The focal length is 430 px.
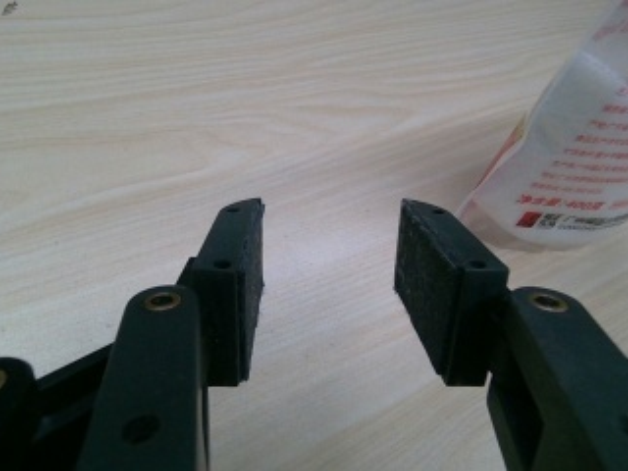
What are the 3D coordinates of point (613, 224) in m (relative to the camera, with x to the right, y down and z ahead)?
(0.131, -0.005, 0.188)

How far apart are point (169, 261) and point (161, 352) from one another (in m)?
0.105

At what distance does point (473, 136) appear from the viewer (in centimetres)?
24.8

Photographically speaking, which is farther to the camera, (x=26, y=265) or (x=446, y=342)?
(x=26, y=265)

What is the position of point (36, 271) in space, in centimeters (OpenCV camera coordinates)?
(-9.8, 1.3, 14.7)

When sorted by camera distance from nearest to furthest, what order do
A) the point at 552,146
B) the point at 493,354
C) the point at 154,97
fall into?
1. the point at 493,354
2. the point at 552,146
3. the point at 154,97

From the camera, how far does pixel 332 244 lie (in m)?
0.181

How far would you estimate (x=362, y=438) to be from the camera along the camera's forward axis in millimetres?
136

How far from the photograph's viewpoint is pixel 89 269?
15.2cm

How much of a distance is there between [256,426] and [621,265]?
189mm

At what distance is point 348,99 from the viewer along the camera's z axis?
24.5 cm

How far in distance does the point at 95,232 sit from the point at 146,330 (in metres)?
0.113

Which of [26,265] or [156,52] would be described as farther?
[156,52]

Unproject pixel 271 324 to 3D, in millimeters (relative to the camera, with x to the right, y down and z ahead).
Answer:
(-15, 32, 154)

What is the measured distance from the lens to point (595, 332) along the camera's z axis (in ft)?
0.214

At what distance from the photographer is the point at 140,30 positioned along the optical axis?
9.63 inches

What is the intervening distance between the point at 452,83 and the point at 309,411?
0.753 feet

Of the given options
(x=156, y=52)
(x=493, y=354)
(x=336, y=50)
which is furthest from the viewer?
(x=336, y=50)

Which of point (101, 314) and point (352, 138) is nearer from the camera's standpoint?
point (101, 314)

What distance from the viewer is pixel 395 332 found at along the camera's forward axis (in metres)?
0.162

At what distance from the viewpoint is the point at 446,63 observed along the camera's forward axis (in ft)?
0.960

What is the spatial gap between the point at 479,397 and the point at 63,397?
136mm
